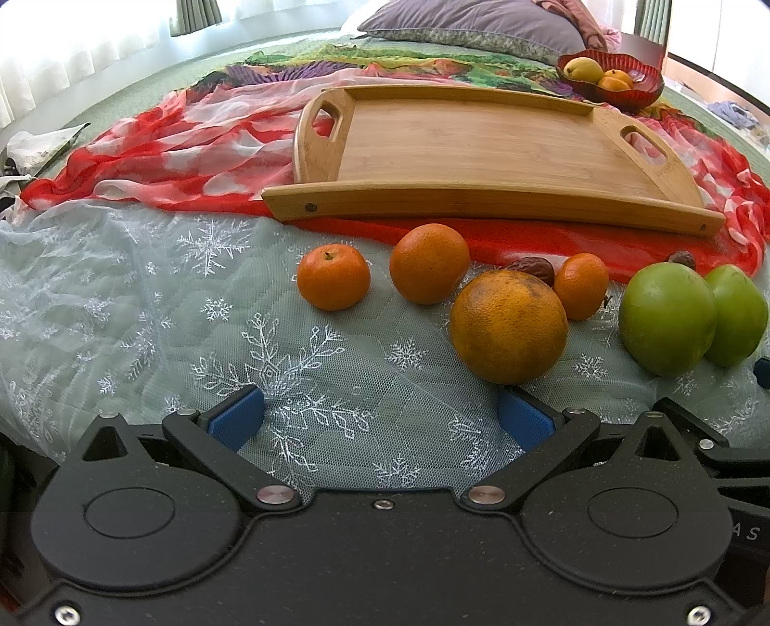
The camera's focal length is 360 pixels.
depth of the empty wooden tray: 0.287 m
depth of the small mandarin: 0.164 m
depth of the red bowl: 0.435 m
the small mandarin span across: 0.035 m
